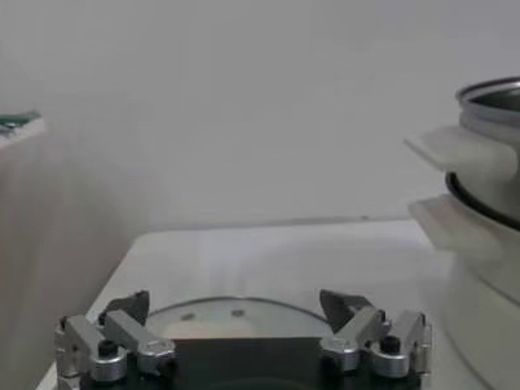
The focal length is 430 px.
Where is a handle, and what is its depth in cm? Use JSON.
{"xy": [463, 153], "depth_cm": 27.6}
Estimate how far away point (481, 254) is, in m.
0.291
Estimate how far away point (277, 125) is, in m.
0.628
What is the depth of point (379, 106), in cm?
59.9
